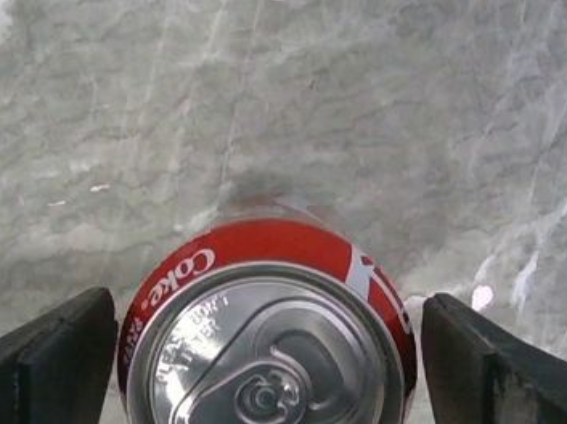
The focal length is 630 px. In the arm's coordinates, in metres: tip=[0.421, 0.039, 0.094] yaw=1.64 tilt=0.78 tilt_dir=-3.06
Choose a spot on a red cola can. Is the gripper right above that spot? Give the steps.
Red cola can: at (269, 347)
Where the gripper would land: (280, 297)
Error right in the image ~ -0.001 m
Error up in the image ~ -0.003 m
Image right, in the arm's axes = (cos(yaw), sin(yaw)) = (cos(1.64), sin(1.64)) = (-0.069, 0.998)
Image up, in the arm's axes = (-sin(yaw), cos(yaw)) = (-0.998, -0.069)
Move = error right * image right + error up * image up = -0.001 * (-0.069, 0.998) + (-0.003) * (-0.998, -0.069) = (0.003, -0.001) m
Goal = tip + move = (0.421, 0.039) + (0.003, -0.001) = (0.424, 0.038) m
Length of the move = sqrt(0.003**2 + (-0.001)**2) = 0.003 m
Lined up (within 0.02 m)? 0.003 < 0.02, so yes
